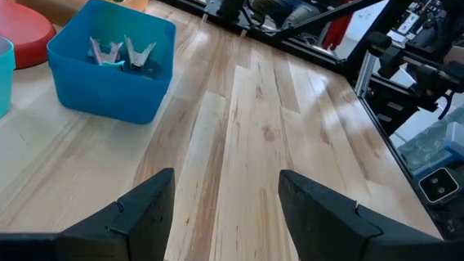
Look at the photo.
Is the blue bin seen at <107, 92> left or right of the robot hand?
Left
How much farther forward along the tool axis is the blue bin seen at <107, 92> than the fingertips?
183 mm
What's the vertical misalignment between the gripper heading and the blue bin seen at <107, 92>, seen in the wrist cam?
8 mm up
